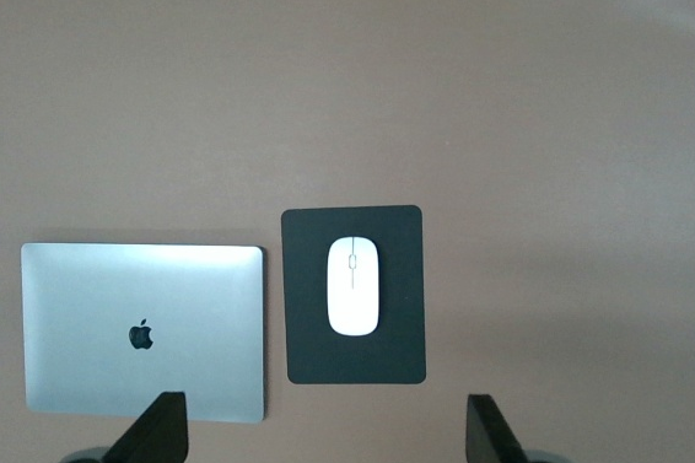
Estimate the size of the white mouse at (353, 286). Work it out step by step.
Real span ≈ 11.3 cm
Opposite edges: (353, 237), (353, 335)
Apparent span = 335 − 237 = 98 px
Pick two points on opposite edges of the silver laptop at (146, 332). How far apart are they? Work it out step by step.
Real span ≈ 30.5 cm
Opposite edges: (23, 330), (263, 334)
Apparent span = √((263 − 23)² + (334 − 330)²) = 240 px
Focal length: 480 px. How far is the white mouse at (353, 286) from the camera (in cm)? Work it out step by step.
Depth = focal length × real span / apparent span = 480 × 11.3 / 98 = 55.3 cm
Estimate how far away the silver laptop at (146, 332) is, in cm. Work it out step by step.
Depth = focal length × real span / apparent span = 480 × 30.5 / 240 = 61.0 cm
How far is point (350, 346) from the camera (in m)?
0.563
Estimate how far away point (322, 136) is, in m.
0.554
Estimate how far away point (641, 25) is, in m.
0.522
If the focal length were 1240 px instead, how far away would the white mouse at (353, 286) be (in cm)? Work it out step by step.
Depth = focal length × real span / apparent span = 1240 × 11.3 / 98 = 143.0 cm
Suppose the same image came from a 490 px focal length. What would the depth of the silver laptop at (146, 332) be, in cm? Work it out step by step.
Depth = focal length × real span / apparent span = 490 × 30.5 / 240 = 62.3 cm
